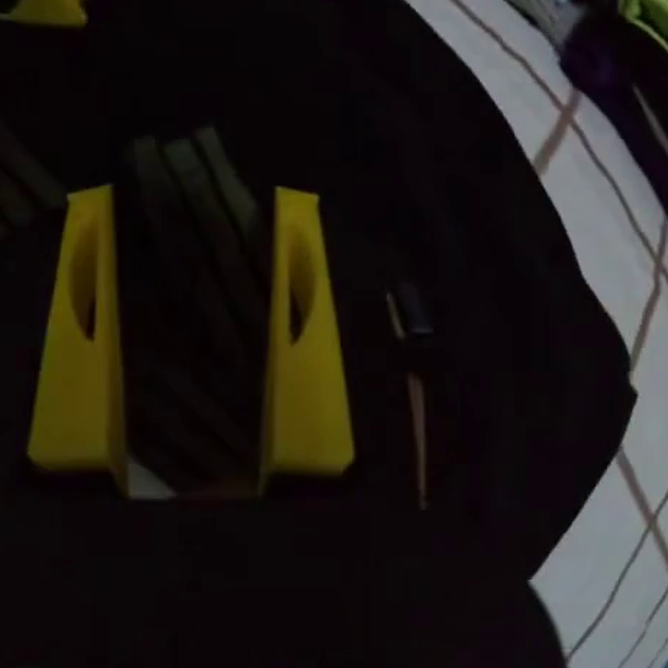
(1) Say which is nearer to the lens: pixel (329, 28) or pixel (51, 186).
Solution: Pixel (51, 186)
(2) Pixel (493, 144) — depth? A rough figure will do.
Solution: 24 centimeters
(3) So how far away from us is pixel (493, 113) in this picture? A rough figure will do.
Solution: 24 centimeters
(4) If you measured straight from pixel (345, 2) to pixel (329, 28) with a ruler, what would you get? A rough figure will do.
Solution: 3 centimeters
